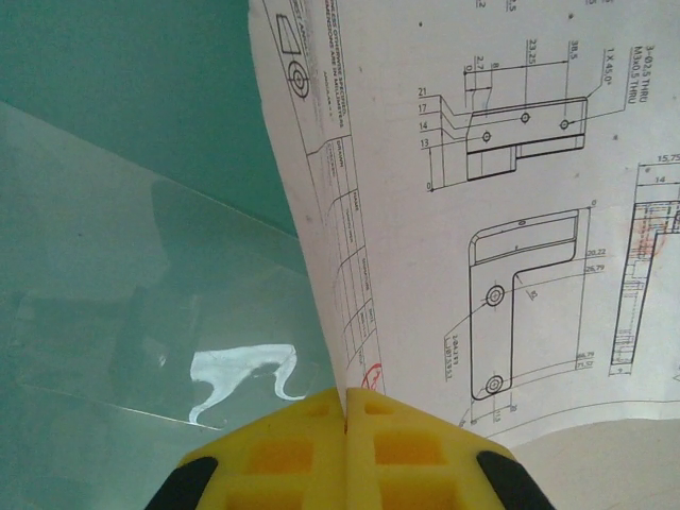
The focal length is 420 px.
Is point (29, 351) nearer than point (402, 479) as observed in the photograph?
No

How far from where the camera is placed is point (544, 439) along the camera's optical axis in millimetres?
193

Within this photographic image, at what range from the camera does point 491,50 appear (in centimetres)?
12.7

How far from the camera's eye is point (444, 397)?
16.9 centimetres

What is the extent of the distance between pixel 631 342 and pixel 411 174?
0.130 m

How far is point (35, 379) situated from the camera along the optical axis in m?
0.131

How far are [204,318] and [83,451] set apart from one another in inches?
2.54

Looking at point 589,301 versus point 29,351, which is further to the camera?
point 589,301

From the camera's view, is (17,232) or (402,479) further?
(17,232)

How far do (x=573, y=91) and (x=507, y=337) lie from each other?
0.092 meters

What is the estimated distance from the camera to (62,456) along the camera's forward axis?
5.56 inches

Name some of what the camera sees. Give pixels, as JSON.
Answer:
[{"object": "clear plastic pocket", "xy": [128, 298]}]

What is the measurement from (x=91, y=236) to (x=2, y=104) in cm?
3.9

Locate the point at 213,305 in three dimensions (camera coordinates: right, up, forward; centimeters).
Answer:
(-4.1, -1.7, 13.6)

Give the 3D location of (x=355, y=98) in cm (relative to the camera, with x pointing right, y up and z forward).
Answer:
(0.4, 4.6, 12.3)

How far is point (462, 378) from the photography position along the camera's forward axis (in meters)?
0.168

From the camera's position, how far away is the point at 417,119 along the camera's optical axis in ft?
0.425

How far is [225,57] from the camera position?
0.114 metres
